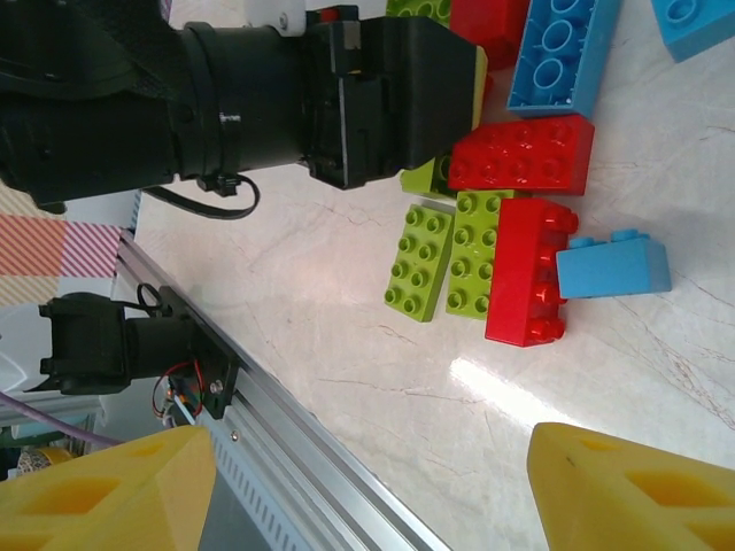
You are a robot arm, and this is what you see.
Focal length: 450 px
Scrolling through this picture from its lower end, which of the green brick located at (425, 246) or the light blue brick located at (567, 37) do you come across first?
The green brick

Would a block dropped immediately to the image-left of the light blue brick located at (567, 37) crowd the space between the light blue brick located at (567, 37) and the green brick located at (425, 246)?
Yes

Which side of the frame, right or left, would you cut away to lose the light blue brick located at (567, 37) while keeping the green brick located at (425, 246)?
Right

